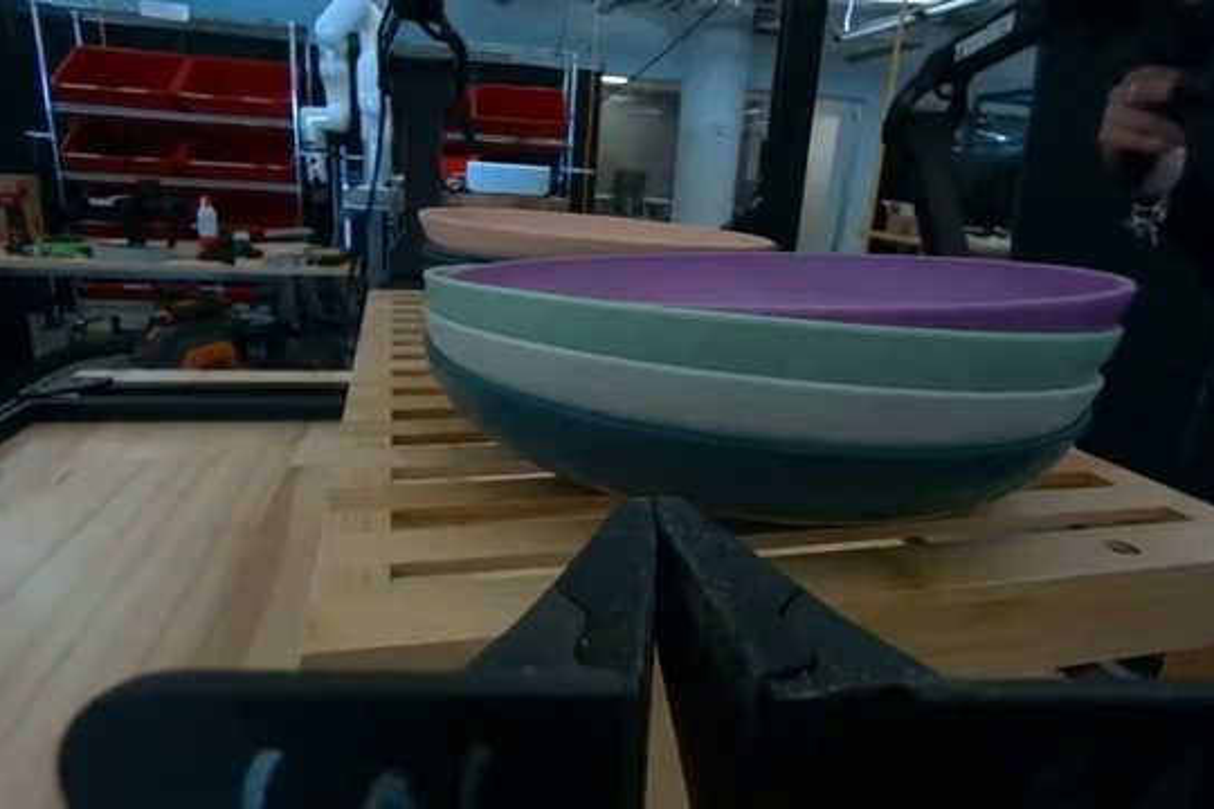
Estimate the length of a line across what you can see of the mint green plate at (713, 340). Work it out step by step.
True size ≈ 15.4 cm
Edges: (429, 302), (1098, 368)
Apparent size = √((1098 - 429)² + (368 - 302)²) = 672 px
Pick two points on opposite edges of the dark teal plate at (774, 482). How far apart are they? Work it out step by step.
True size ≈ 13.1 cm
Edges: (467, 419), (1033, 478)
Apparent size = √((1033 - 467)² + (478 - 419)²) = 569 px
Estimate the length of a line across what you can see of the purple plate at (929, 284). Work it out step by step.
True size ≈ 19.2 cm
Edges: (471, 268), (1126, 302)
Apparent size = √((1126 - 471)² + (302 - 268)²) = 656 px
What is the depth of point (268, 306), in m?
2.814
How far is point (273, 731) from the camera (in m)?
0.034
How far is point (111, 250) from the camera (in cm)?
268.0
